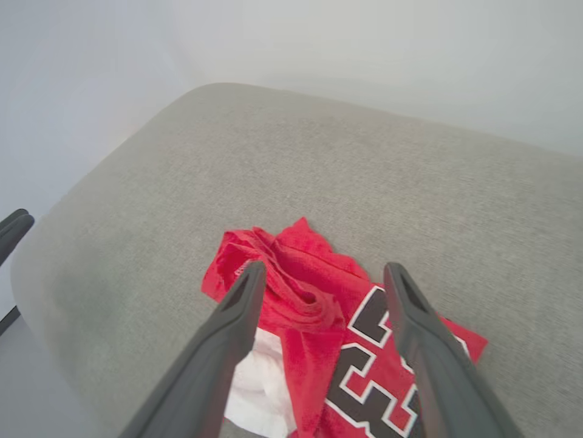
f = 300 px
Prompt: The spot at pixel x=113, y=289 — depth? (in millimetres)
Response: 377

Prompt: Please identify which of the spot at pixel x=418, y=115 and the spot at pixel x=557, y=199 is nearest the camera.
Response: spot at pixel x=557, y=199

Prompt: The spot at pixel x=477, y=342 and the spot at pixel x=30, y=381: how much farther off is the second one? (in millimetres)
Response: 654

